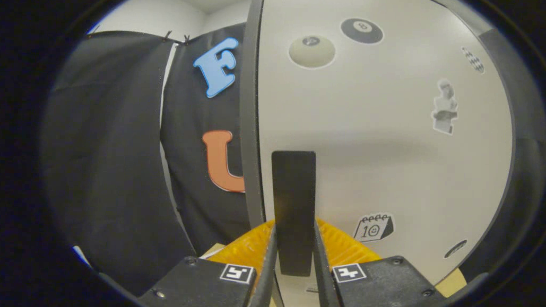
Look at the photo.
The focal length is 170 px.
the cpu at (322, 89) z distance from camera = not found
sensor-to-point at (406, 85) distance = 11.7 cm
